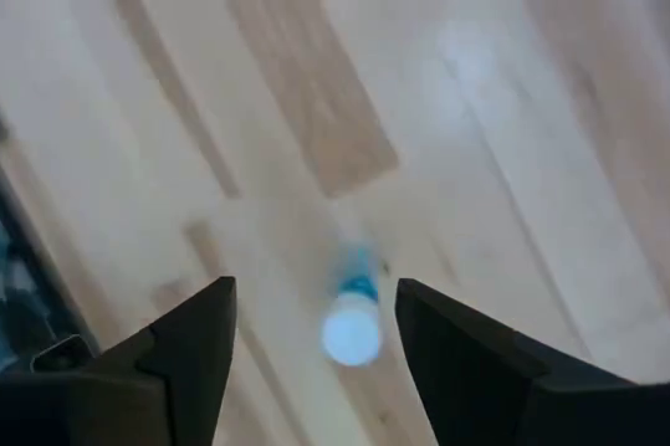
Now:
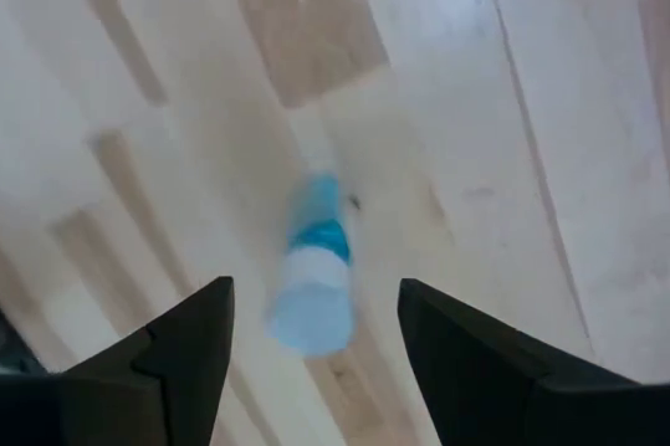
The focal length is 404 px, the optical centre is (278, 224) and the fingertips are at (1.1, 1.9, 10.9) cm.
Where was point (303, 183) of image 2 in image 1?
[343, 254]
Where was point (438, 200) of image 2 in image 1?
[450, 262]
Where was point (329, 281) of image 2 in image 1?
[362, 313]
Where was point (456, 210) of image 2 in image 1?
[465, 269]
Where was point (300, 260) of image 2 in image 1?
[340, 303]
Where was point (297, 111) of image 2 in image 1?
[337, 201]
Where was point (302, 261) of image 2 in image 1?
[342, 304]
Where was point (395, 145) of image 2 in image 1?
[413, 222]
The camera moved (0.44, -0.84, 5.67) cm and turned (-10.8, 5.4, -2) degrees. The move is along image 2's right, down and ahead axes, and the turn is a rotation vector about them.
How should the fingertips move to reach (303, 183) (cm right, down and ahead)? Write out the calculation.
In image 1: (343, 254)
Lens distortion: small
With the camera's turn undone = (343, 254) rotated by (10.8, -5.4, 2) degrees = (305, 179)
Parallax in y = 179 - 183 = -4 px, too small to triangulate
Depth ≈ 17.7 cm
Right of the camera = (x - centre x) × depth / focal length = (303 - 278) × 17.7 / 404 = 1.1 cm
Down from the camera = (y - centre y) × depth / focal length = (183 - 224) × 17.7 / 404 = -1.8 cm
From the fingertips = (right, down, depth) - fingertips = (1.1, -1.8, 17.7) - (1.1, 1.9, 10.9) = (0.0, -3.7, 6.8) cm
If I closed now, would that point be between the fingertips? no
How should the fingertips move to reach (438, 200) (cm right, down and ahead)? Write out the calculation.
In image 1: (450, 262)
Lens distortion: small
With the camera's turn undone = (450, 262) rotated by (10.8, -5.4, 2) degrees = (406, 191)
Parallax in x = 406 - 438 = -32 px
Pixels from centre = 406 - 278 = 128 px
Depth = (focal length × move right - pixels from centre × move ahead) / parallax = (404 × 0.44 - 128 × 5.67) / (-32) = (177.76 - 725.76) / (-32) = -548 / (-32) = 17.1 cm
Right of the camera = (x - centre x) × depth / focal length = (438 - 278) × 17.1 / 404 = 6.8 cm
Down from the camera = (y - centre y) × depth / focal length = (200 - 224) × 17.1 / 404 = -1.0 cm
From the fingertips = (right, down, depth) - fingertips = (6.8, -1.0, 17.1) - (1.1, 1.9, 10.9) = (5.7, -2.9, 6.2) cm
If I closed now, would that point be between the fingertips? no
